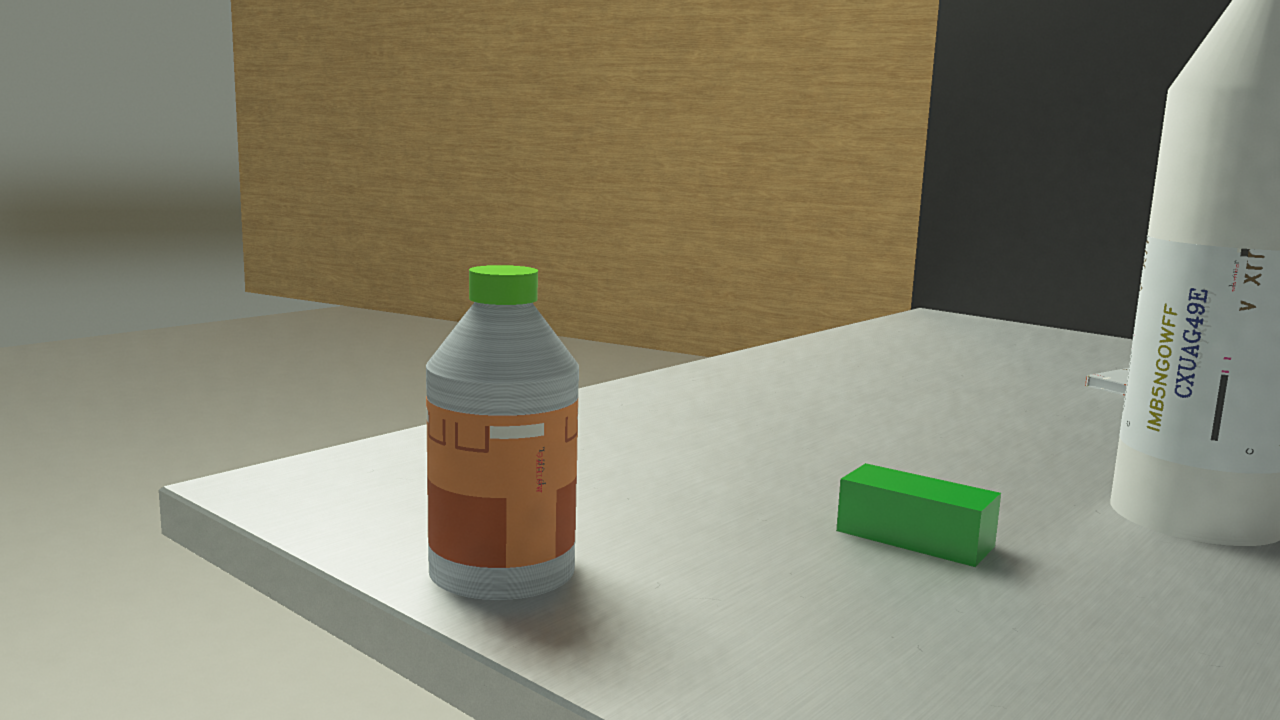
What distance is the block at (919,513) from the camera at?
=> About 51.9 cm from the camera.
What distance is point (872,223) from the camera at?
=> About 418.8 cm from the camera.
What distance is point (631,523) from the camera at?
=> About 54.8 cm from the camera.
